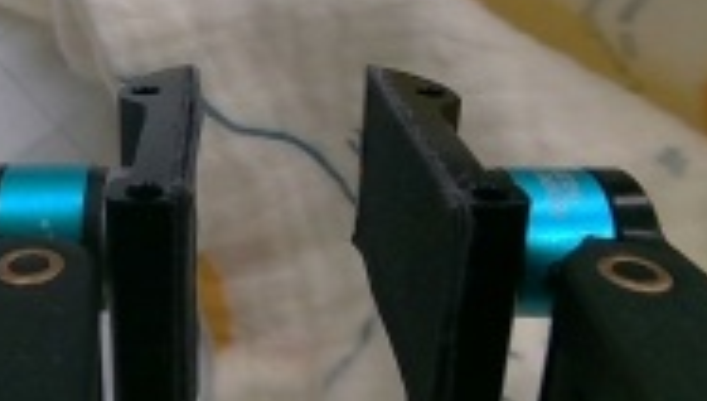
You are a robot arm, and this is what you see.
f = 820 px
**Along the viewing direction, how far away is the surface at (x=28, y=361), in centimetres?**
5.8 cm

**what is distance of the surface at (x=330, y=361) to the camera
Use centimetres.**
14.4 cm

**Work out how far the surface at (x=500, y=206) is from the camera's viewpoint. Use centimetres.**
7.7 cm

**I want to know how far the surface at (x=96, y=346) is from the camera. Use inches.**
2.4 in

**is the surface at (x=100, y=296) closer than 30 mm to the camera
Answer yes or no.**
no

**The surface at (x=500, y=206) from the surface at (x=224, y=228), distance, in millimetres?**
79 mm

